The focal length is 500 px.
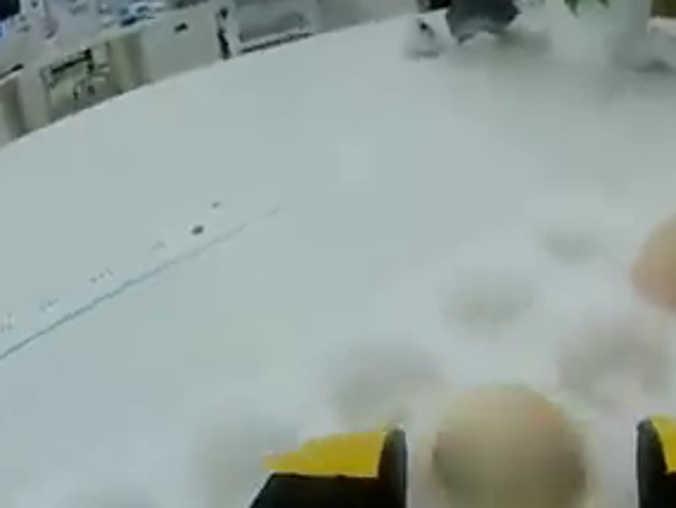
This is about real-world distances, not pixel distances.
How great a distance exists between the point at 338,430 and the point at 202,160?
0.35 metres

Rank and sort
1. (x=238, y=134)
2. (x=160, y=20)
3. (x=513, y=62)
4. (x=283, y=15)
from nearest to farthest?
(x=238, y=134) < (x=513, y=62) < (x=160, y=20) < (x=283, y=15)

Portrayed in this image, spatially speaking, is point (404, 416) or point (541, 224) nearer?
point (404, 416)

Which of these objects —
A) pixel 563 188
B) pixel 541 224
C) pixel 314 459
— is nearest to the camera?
pixel 314 459

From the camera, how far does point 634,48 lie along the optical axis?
19.65 inches

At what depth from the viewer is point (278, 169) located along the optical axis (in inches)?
15.67

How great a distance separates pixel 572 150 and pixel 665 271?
218 mm

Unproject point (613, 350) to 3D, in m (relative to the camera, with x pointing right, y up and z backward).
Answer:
(0.086, -0.033, -0.142)

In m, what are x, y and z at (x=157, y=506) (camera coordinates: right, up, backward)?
(-0.060, -0.075, -0.133)

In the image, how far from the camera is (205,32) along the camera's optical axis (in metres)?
2.31

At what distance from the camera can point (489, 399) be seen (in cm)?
11.2

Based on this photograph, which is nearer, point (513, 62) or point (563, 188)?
point (563, 188)

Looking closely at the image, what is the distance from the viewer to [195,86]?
2.384 feet

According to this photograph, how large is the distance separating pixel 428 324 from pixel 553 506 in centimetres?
8.5

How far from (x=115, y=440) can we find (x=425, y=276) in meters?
0.16

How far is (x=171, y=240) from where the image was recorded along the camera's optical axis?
0.33 meters

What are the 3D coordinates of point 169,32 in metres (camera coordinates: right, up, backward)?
(-0.909, 1.023, -2.240)

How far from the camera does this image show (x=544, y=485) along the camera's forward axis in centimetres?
9.8

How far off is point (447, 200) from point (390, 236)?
5.0 cm

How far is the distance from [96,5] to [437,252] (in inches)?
125.19

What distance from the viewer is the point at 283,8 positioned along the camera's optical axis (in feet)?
8.09

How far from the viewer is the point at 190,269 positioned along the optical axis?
0.30 meters

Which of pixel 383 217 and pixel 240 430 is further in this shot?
pixel 383 217
